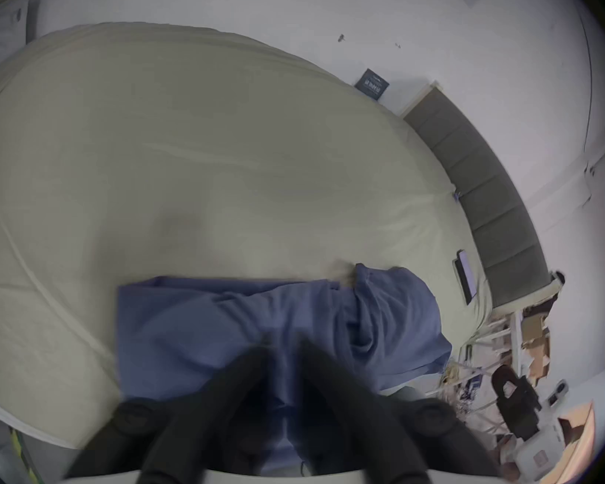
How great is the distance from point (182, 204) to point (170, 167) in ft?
0.159

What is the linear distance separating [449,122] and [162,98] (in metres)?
1.233

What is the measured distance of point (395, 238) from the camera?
1.217 feet

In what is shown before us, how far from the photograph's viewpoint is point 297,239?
0.239 meters

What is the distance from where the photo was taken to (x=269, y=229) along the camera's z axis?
0.223m

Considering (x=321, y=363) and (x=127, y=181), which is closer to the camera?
(x=321, y=363)

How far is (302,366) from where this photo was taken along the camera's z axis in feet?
0.260

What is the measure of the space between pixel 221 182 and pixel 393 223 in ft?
1.044

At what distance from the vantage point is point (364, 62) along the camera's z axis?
0.783 metres

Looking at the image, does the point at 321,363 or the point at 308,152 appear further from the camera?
the point at 308,152

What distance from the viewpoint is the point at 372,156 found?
459mm

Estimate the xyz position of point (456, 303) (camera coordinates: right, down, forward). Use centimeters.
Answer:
(42.8, 16.9, 46.8)

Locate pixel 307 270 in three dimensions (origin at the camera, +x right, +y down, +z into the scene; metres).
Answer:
(0.005, 0.031, 0.230)

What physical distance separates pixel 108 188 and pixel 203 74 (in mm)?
282

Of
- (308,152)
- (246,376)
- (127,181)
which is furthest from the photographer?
(308,152)

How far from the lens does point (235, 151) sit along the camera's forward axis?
238 mm

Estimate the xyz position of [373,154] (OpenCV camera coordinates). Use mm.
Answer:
(177, -212, 469)

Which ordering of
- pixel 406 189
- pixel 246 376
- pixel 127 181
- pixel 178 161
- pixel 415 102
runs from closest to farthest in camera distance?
pixel 246 376 < pixel 127 181 < pixel 178 161 < pixel 406 189 < pixel 415 102

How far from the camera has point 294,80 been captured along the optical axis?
43.7cm

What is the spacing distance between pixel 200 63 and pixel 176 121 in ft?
0.707

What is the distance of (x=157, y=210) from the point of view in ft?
0.531

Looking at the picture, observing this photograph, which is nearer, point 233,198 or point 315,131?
point 233,198

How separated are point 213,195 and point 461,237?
0.832 m
